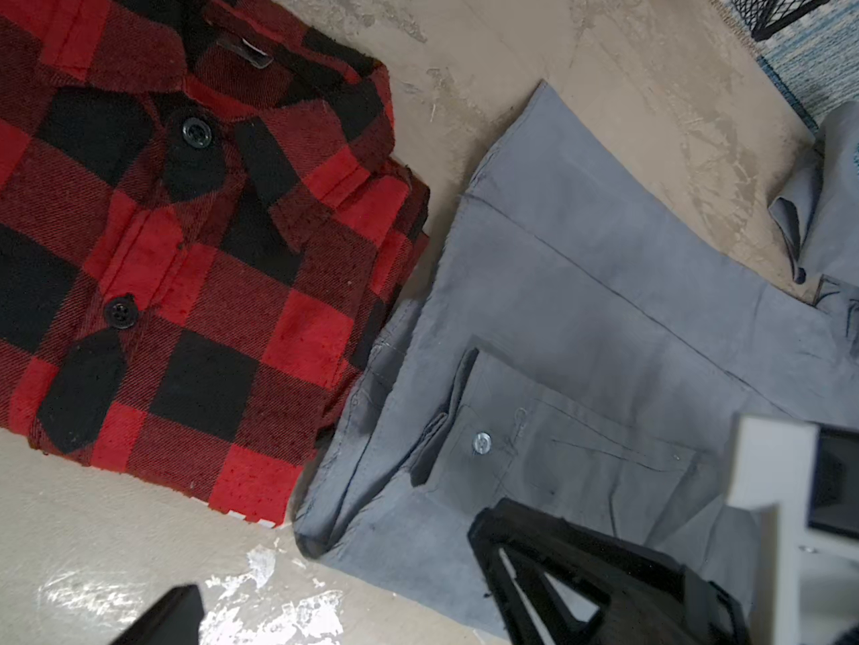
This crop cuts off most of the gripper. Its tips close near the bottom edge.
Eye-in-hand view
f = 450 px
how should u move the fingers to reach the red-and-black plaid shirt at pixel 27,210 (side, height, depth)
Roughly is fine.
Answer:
Relative to the jaws and in their own frame, the red-and-black plaid shirt at pixel 27,210 is 15 cm left, 5 cm up and 13 cm forward.
